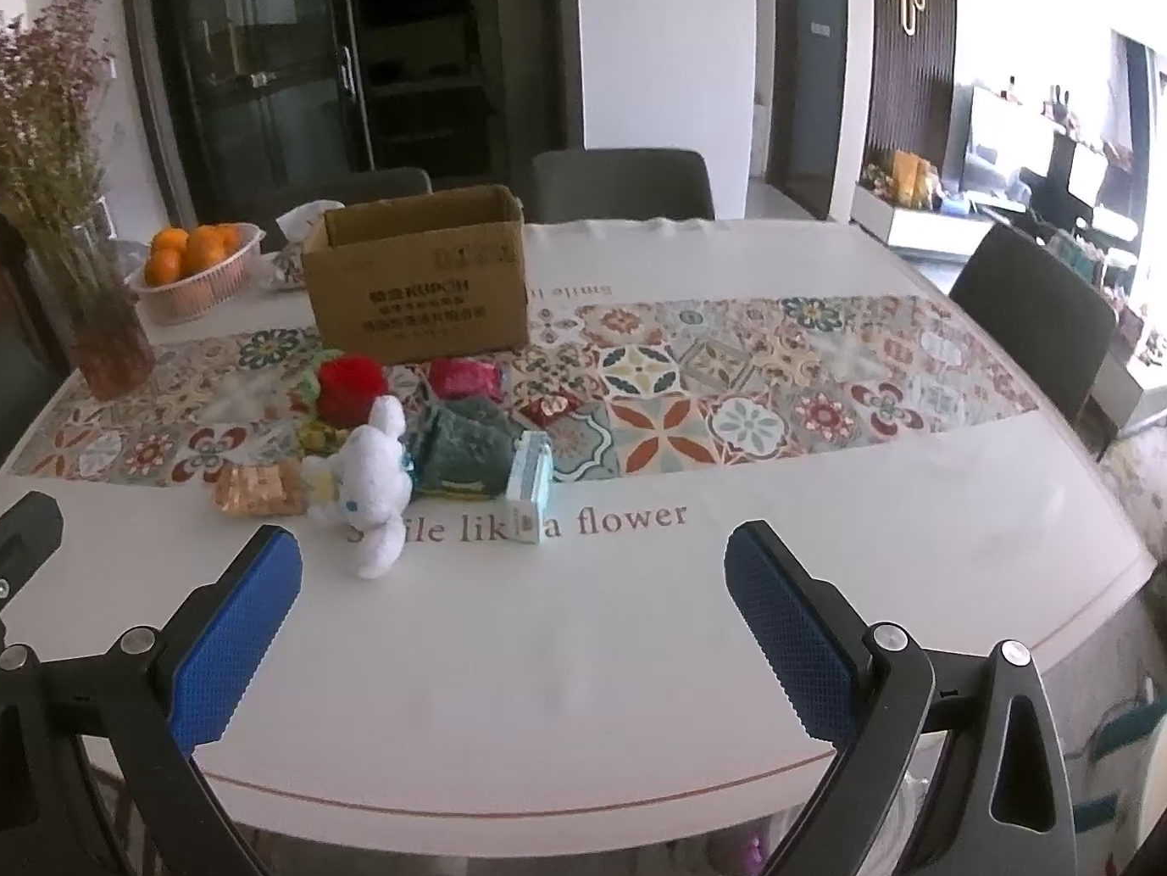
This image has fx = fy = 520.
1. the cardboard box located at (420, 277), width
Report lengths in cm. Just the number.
23
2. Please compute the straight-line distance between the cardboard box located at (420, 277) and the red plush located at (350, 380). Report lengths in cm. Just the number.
13
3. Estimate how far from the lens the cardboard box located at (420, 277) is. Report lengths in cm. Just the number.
53
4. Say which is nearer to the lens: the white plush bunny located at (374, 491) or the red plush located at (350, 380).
white plush bunny
